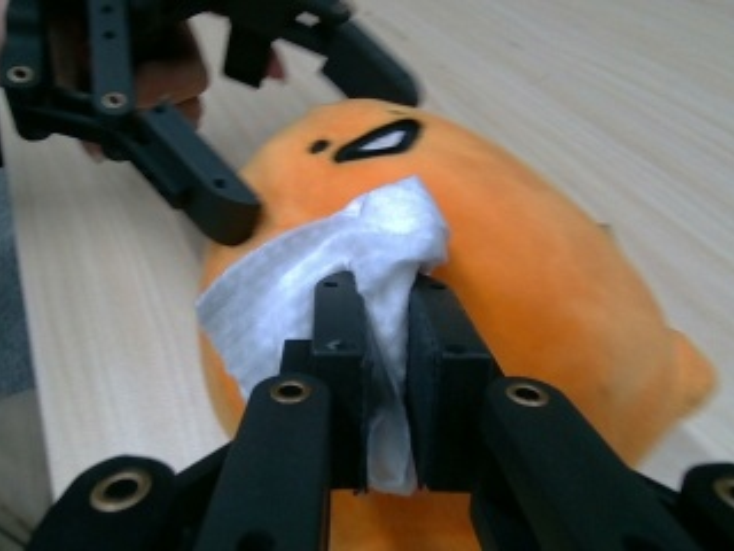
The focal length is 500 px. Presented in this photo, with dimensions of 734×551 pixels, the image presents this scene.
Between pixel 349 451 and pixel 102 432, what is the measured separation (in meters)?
0.158

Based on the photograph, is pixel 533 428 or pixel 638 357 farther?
pixel 638 357

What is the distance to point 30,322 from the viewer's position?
0.732 ft

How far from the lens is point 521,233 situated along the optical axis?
0.349 feet

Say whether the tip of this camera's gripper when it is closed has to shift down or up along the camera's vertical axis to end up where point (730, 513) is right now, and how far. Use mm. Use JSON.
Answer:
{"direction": "down", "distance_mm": 18}

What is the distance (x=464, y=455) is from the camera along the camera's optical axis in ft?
0.245

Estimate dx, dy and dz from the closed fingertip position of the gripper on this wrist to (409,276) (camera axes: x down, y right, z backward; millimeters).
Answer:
(-6, 7, 20)

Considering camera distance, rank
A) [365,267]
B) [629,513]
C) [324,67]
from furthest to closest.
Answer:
[324,67] > [365,267] > [629,513]

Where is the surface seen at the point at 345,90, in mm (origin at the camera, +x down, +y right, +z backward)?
(-69, -8, -187)

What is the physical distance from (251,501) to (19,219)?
294 mm

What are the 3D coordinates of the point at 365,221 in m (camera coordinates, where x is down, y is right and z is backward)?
(-0.010, 0.000, -0.097)

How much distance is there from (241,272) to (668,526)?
0.073 meters

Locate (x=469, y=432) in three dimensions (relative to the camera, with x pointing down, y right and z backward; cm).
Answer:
(2.3, 1.5, -7.4)

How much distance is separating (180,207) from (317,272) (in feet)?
0.216

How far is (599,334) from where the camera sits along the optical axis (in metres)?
0.100

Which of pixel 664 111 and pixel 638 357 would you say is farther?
pixel 664 111

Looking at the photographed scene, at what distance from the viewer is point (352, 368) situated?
2.81 inches

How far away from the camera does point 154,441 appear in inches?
7.32

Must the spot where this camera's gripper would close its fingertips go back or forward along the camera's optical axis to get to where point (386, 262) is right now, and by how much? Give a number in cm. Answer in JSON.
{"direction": "back", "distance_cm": 2.1}

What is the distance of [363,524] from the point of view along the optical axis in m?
0.088

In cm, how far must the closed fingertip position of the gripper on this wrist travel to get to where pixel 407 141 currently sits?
4.2

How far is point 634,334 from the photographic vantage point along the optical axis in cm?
10.5

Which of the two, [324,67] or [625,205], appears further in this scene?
[625,205]

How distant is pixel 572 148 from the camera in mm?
285

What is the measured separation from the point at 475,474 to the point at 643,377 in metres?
0.050

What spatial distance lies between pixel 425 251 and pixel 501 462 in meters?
0.042

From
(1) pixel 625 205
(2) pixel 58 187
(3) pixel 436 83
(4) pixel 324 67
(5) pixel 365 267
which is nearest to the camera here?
(5) pixel 365 267
